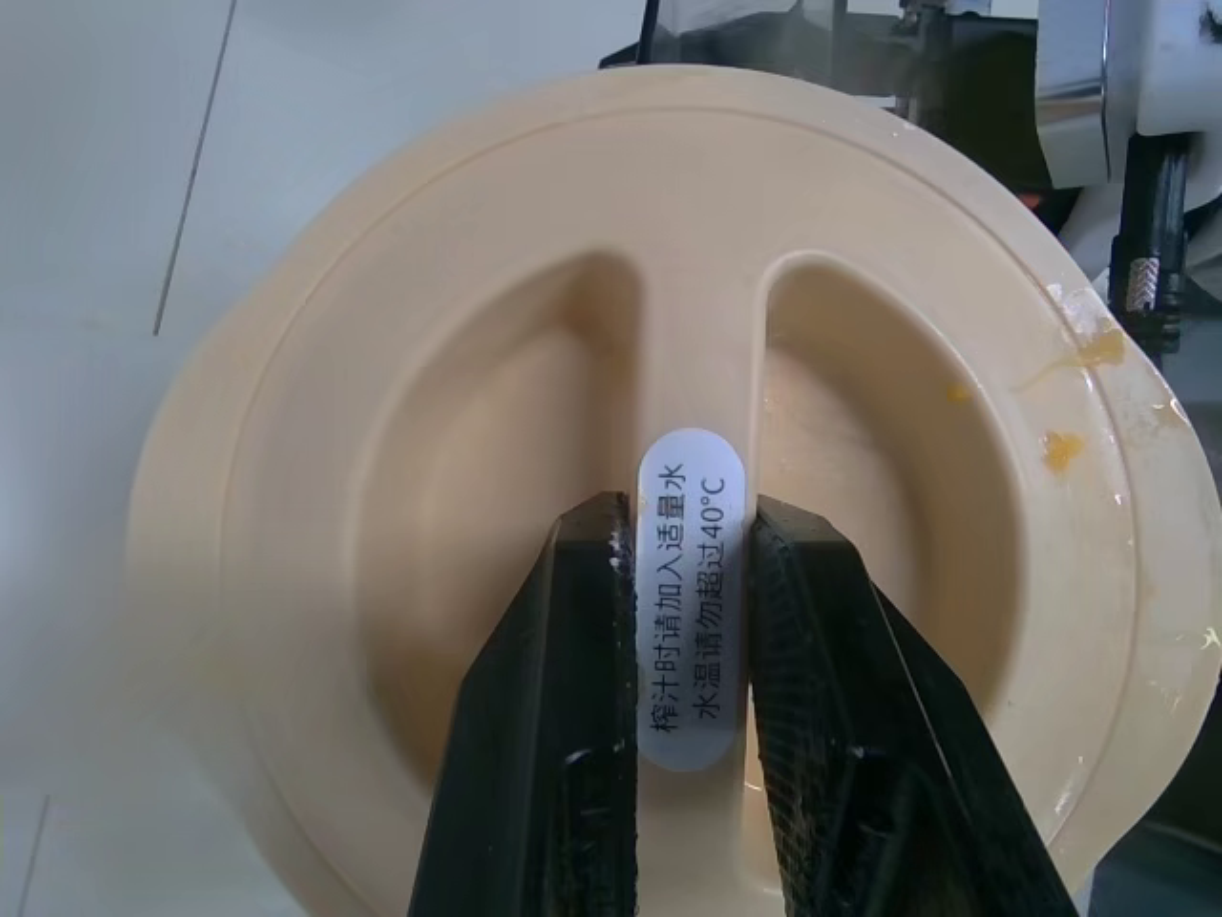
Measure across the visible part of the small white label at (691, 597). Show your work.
Real size ≈ 4.2 cm
Edge pixels: (691, 428), (691, 770)
Apparent size = 770 - 428 = 342 px
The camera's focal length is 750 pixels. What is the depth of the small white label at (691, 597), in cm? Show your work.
Depth = focal length × real size / apparent size = 750 × 4.2 / 342 = 9.2 cm
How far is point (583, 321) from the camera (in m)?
0.11
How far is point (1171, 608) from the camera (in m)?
0.10
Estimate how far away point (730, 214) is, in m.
0.10
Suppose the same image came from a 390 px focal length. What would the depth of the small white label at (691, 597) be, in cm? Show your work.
Depth = focal length × real size / apparent size = 390 × 4.2 / 342 = 4.8 cm
